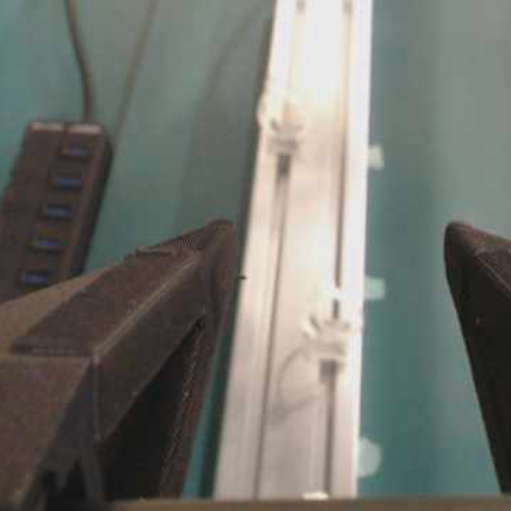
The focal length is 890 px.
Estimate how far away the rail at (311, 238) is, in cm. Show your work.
Real span: about 6.2 cm
Edge pixels: (246, 236), (365, 241)
Span in the image = sqrt((365 - 246)^2 + (241 - 236)^2) = 119 px
Distance from the camera = focal length * real span / span in the image = 890 * 6.2 / 119 = 46.4 cm
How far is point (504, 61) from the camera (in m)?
0.59
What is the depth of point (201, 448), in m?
0.41
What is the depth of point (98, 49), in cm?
57.1
